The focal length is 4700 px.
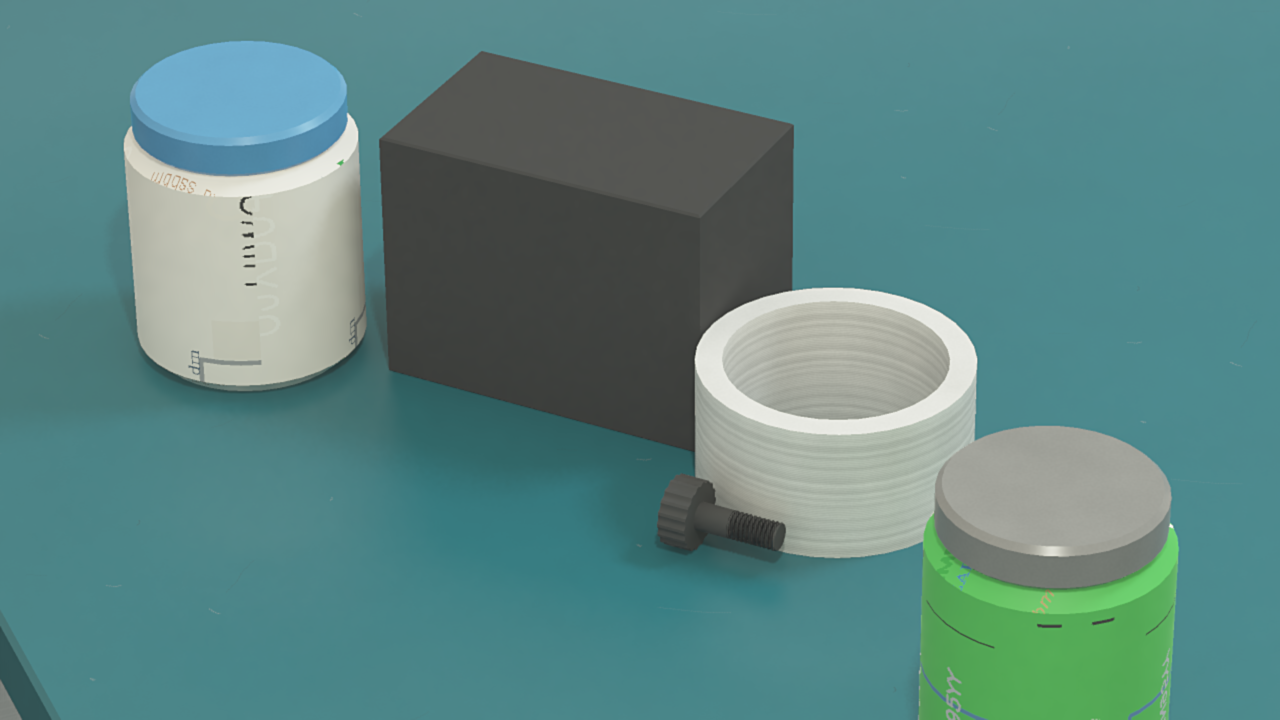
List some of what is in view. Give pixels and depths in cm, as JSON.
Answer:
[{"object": "bolt", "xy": [703, 517], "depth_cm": 154.5}]

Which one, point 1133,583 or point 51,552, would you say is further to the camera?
point 51,552

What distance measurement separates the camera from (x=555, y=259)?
1.593 metres

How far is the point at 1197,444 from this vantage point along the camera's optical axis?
1608 millimetres

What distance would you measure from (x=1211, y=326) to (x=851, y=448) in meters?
0.203

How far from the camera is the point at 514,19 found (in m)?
1.882

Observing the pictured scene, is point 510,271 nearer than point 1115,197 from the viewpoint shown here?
Yes

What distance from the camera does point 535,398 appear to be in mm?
1627

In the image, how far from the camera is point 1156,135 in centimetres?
179.5

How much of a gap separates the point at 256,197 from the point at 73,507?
12.2 centimetres

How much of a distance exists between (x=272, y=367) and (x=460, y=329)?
67 mm

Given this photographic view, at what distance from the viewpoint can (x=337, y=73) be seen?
1628 mm

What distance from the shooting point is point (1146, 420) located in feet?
5.318

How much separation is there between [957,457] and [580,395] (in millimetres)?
252

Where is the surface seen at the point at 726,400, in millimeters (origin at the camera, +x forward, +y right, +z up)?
(1544, 28, -13)

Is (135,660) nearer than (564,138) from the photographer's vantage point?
Yes

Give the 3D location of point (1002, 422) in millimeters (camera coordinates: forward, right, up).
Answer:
(1621, 125, -22)

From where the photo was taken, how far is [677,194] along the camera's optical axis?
156.8 centimetres
